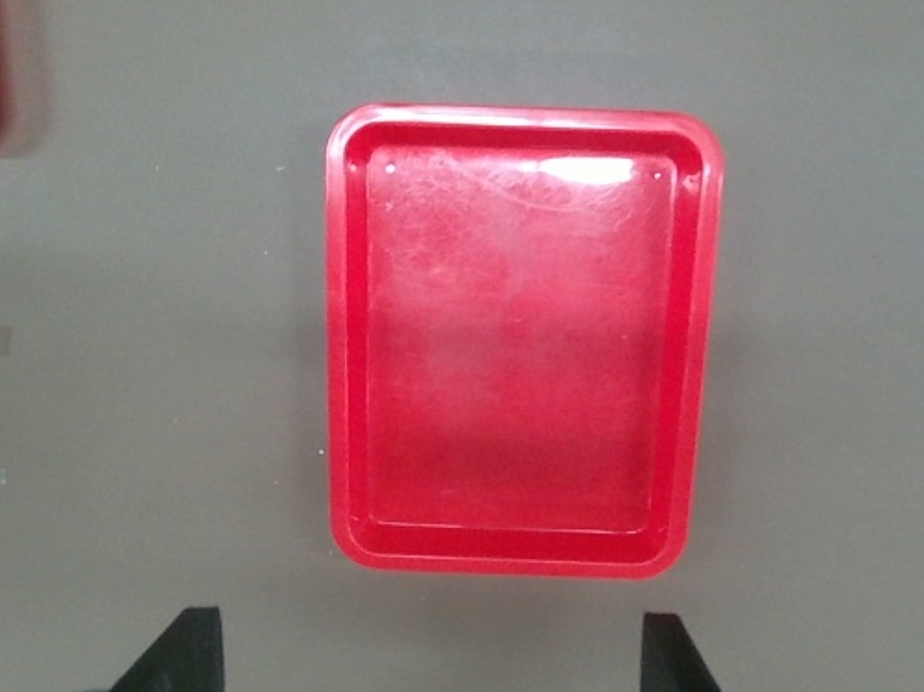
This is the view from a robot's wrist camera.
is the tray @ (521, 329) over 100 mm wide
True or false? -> true
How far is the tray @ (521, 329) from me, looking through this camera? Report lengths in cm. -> 52.3 cm
